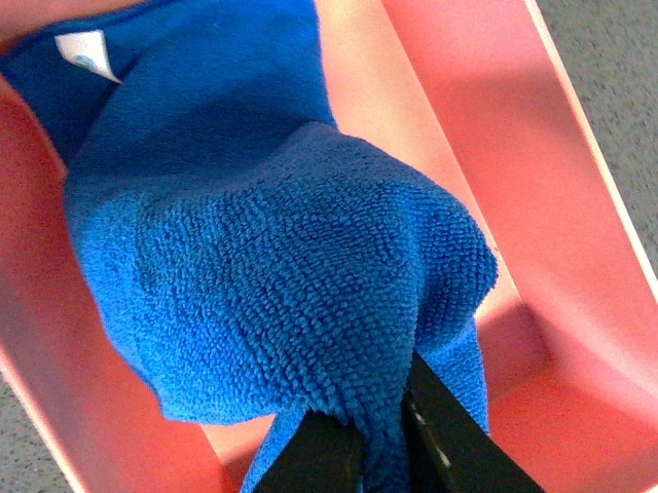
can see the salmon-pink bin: True
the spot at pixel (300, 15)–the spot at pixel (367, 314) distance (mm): 202
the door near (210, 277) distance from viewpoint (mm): No door in this image
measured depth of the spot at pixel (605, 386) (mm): 223
